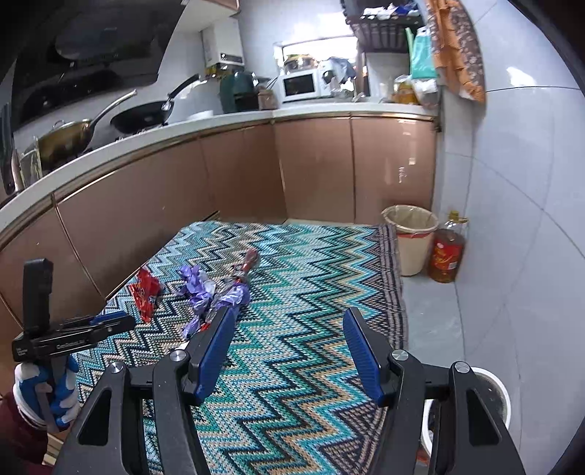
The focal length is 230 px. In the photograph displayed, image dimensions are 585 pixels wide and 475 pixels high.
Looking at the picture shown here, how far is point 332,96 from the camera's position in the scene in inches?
53.20

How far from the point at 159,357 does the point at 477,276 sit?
3.320ft

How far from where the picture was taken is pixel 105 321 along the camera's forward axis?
0.183 m

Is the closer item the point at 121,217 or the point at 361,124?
the point at 121,217

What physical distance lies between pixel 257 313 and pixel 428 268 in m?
1.001

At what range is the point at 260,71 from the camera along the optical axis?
1.423m

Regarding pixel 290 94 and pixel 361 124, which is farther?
pixel 290 94

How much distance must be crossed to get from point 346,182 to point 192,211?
0.852 metres

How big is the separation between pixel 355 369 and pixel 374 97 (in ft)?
5.680

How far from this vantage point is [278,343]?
29.5 centimetres

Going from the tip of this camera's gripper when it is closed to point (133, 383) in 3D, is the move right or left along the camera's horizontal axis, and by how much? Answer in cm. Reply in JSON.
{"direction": "left", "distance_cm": 5.8}

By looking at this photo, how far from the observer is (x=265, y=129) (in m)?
1.110

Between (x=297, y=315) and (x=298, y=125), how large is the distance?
114.6cm

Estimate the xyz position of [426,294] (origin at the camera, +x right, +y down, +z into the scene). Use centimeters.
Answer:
(65.0, 18.7, 90.9)

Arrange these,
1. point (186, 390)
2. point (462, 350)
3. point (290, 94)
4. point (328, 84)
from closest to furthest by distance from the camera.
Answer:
point (186, 390)
point (462, 350)
point (328, 84)
point (290, 94)

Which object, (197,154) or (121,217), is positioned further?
(197,154)

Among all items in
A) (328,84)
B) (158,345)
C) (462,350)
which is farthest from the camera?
(328,84)

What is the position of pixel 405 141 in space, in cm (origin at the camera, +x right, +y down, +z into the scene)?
(59.5, -57.9, 93.7)

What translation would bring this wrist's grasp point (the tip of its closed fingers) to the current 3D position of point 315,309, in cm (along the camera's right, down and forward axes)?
(3.9, 4.8, 20.9)

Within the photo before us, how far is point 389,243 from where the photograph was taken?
17.15 inches

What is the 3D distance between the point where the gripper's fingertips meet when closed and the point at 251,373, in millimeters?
181

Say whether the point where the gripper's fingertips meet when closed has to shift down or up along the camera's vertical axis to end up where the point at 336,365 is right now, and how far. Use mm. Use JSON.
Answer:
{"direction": "down", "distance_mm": 102}

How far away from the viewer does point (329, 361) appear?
259mm

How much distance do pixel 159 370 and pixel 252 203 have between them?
43.34 inches

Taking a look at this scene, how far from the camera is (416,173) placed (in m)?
1.004

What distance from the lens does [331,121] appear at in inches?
41.03

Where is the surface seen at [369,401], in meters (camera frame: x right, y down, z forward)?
(0.090, 0.165, 0.202)
